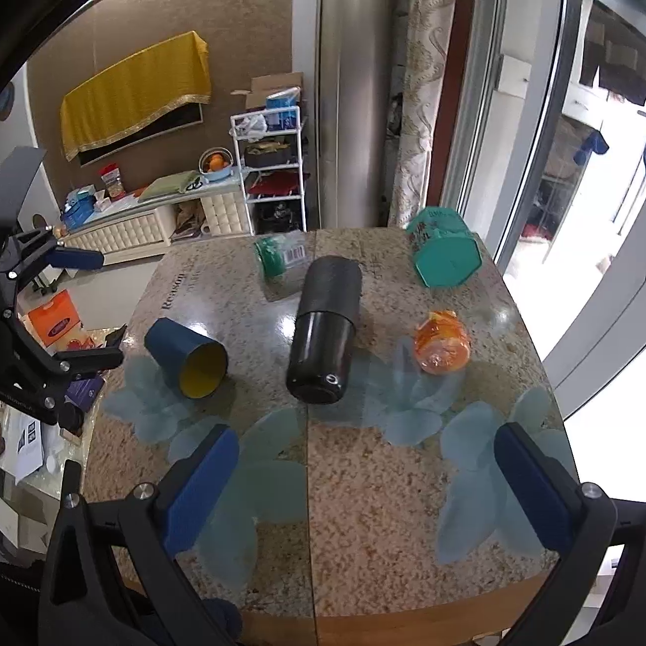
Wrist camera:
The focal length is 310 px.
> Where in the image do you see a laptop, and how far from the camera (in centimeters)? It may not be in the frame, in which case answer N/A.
N/A
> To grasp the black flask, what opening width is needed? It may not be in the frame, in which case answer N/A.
Roughly 6.8 centimeters.
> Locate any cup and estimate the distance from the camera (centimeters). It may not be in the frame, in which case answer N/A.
(186, 357), 28.5 centimeters
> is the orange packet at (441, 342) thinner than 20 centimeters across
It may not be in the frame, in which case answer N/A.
Yes.
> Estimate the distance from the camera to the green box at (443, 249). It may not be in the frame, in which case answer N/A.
Roughly 41.1 centimeters.
